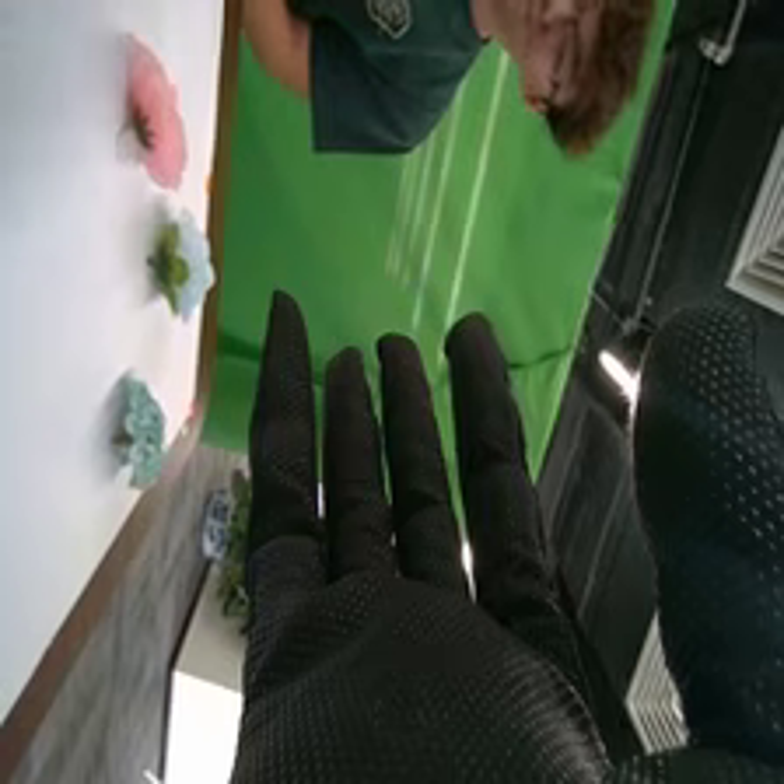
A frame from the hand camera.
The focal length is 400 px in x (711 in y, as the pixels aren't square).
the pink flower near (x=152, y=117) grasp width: 2.6cm
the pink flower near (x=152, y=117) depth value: 23.8cm
